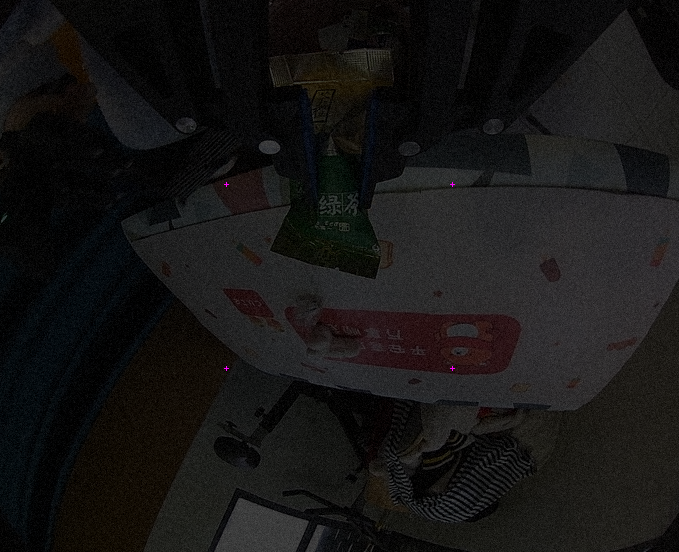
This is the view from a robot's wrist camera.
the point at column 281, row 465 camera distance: 1142 mm
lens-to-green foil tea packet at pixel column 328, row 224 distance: 122 mm
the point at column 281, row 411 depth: 1065 mm
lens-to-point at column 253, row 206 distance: 317 mm
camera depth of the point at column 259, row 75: 49 mm
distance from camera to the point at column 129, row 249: 543 mm
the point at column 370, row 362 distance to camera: 513 mm
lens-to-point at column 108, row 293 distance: 496 mm
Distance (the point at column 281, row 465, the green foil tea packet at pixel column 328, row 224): 1449 mm
